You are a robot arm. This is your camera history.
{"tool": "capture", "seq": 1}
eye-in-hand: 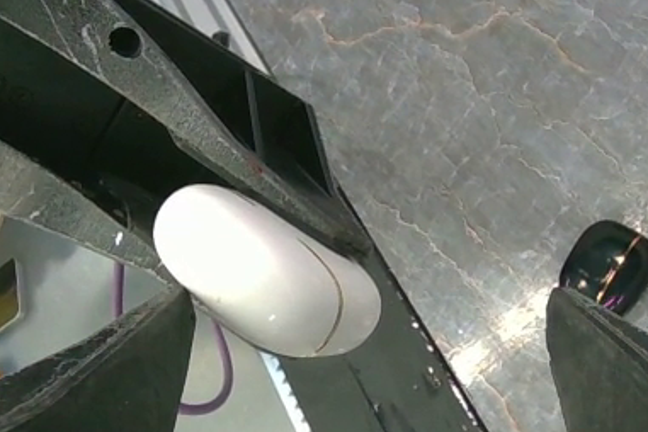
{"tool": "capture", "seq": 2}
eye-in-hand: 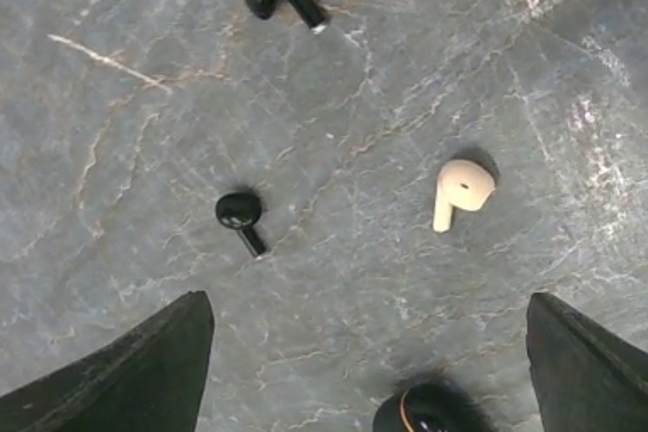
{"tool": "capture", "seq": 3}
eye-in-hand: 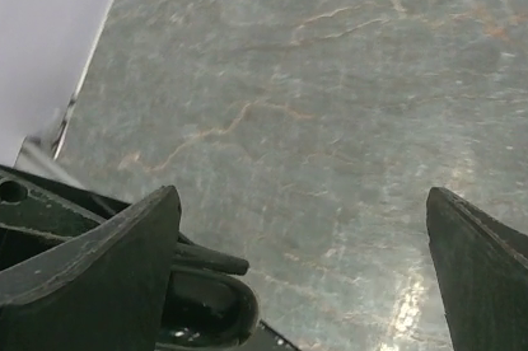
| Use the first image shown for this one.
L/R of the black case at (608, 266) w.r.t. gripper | right |
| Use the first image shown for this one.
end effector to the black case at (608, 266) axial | 0.130 m |
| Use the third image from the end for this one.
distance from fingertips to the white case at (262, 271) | 0.025 m |
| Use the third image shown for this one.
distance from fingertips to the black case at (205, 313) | 0.044 m |
